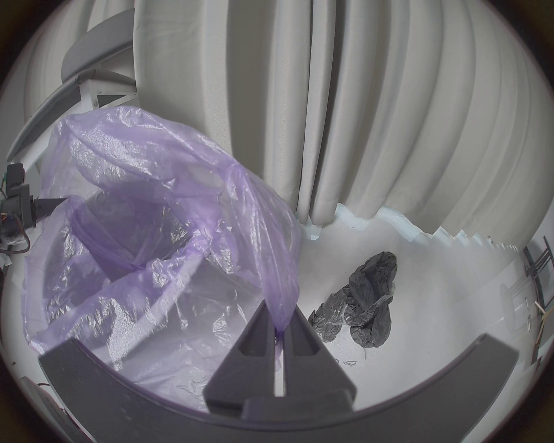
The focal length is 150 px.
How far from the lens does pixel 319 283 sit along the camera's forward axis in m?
0.312

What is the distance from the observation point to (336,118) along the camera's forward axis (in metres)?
0.223

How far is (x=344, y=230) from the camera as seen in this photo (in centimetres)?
43.6

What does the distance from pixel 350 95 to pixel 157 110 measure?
418 millimetres

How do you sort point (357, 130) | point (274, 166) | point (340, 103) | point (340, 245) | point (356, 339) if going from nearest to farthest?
point (356, 339) → point (340, 103) → point (357, 130) → point (274, 166) → point (340, 245)

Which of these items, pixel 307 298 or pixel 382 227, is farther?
pixel 382 227

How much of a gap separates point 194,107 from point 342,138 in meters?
0.357

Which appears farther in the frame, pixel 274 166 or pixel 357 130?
pixel 274 166

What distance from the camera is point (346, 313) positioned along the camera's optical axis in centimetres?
17.3

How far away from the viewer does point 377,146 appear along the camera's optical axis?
0.305 m

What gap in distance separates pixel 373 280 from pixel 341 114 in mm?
268

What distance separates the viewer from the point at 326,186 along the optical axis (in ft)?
1.052

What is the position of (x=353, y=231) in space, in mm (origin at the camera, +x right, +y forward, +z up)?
(240, 435, -27)

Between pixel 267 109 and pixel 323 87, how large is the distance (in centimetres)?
14.7

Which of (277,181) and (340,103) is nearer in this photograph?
(340,103)

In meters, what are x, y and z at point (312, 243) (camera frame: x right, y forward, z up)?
(0.097, 0.395, -0.055)

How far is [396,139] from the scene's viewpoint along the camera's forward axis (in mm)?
267

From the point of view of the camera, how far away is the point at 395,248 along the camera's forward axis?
388mm

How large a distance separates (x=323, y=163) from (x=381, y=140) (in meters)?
0.176

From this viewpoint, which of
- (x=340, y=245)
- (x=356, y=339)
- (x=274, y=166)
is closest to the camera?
(x=356, y=339)

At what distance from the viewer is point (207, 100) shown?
0.267 m

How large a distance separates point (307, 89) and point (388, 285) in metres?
0.321

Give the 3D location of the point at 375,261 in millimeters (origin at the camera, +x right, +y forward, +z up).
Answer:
(125, 163, -48)
